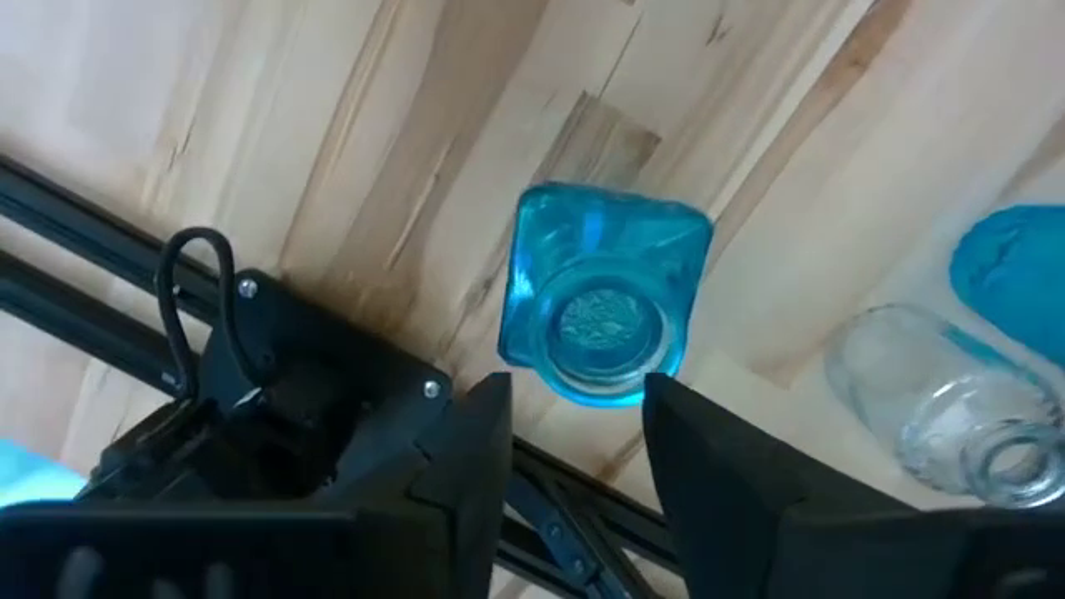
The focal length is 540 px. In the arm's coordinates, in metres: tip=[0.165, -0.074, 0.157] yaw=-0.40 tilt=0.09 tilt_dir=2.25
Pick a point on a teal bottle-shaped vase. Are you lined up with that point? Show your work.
Teal bottle-shaped vase: pixel (608, 250)
Going straight down, the gripper lands at: (584, 323)
Error right in the picture ~ 0.007 m
Error up in the picture ~ 0.018 m
Picture right, in the arm's axes = (cos(yaw), sin(yaw)) = (cos(-0.40), sin(-0.40)) = (0.921, -0.389)
Picture up, in the arm's axes = (-sin(yaw), cos(yaw)) = (0.389, 0.921)
Move = error right * picture right + error up * picture up = 0.007 * (0.921, -0.389) + 0.018 * (0.389, 0.921) = (0.013, 0.014) m
New position = tip + move = (0.165, -0.074) + (0.013, 0.014) = (0.178, -0.060) m
Distance to move = sqrt(0.013**2 + 0.014**2) = 0.019 m
Lined up (within 0.02 m)? 0.019 < 0.02, so yes
